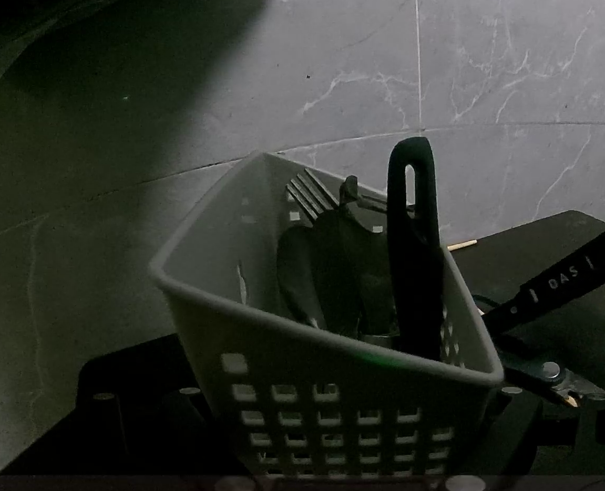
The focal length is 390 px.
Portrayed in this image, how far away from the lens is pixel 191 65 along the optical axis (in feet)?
0.907

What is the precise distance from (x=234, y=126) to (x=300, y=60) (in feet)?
0.258

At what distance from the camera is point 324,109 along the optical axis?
1.089 ft

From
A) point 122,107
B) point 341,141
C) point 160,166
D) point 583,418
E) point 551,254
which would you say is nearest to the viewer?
point 583,418

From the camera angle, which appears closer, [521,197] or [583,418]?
[583,418]

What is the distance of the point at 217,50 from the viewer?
0.916ft

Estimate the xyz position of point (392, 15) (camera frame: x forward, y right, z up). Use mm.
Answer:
(316, 75, 216)

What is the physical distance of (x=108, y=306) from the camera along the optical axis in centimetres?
32.1

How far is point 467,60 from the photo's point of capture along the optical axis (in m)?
0.362

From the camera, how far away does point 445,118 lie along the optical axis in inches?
15.00

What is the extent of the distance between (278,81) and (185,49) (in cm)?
8.2

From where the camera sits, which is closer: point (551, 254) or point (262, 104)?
point (262, 104)

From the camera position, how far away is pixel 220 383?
0.302 feet

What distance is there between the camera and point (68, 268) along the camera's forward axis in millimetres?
294

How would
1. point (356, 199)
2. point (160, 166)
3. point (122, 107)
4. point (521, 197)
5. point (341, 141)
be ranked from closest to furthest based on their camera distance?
1. point (356, 199)
2. point (122, 107)
3. point (160, 166)
4. point (341, 141)
5. point (521, 197)

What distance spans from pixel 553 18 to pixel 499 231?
1.025 ft

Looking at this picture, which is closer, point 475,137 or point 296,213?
point 296,213

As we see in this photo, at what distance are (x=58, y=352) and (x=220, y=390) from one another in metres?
0.311

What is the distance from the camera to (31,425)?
31.9cm

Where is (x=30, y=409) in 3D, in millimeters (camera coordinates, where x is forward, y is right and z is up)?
(315, -293, -159)

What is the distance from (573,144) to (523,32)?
0.673ft

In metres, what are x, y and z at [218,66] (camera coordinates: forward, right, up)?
(0.285, -0.069, 0.141)

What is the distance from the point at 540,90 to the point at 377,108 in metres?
0.254
